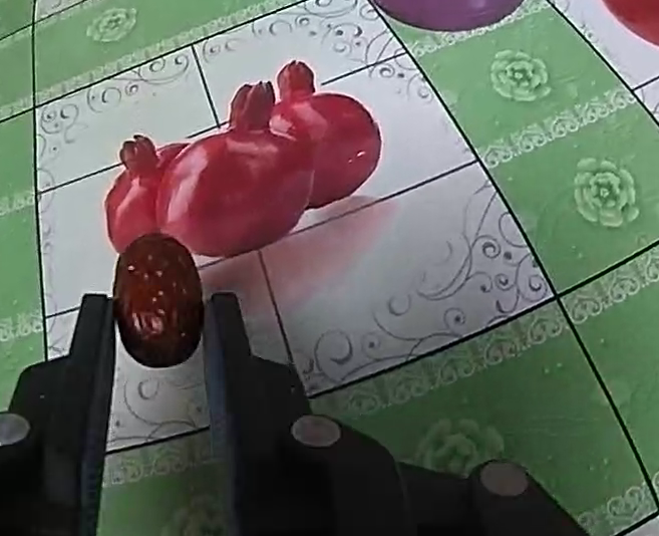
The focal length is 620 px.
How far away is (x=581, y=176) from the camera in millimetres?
164

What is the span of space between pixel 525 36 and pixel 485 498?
0.162 m

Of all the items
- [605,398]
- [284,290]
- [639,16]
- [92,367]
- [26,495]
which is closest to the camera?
[26,495]

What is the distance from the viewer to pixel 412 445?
0.460 ft

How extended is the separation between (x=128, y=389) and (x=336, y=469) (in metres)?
0.097

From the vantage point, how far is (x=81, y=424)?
79 millimetres

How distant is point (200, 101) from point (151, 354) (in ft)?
0.375

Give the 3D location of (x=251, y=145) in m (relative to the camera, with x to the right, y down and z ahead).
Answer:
(-0.024, -0.038, 0.189)

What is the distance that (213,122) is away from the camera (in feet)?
0.645

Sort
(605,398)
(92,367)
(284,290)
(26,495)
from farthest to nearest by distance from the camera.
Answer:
(284,290) → (605,398) → (92,367) → (26,495)

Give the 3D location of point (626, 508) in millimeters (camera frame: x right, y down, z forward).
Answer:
(71, 56, 123)

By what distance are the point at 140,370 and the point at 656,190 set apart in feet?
0.494

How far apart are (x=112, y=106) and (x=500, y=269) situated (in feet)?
0.480

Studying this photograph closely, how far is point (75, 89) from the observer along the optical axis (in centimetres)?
21.6

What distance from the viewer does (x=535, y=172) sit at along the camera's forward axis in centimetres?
16.8

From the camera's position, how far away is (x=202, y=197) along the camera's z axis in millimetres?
183

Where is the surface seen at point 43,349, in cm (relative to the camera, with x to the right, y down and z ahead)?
(-8.1, 2.6, 16.5)

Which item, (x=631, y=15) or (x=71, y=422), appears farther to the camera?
(x=631, y=15)

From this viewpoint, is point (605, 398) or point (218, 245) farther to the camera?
point (218, 245)

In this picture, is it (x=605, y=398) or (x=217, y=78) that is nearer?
(x=605, y=398)

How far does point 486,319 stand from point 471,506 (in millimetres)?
81

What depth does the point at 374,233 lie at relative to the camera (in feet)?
0.551

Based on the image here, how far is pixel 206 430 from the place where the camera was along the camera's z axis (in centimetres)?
14.9
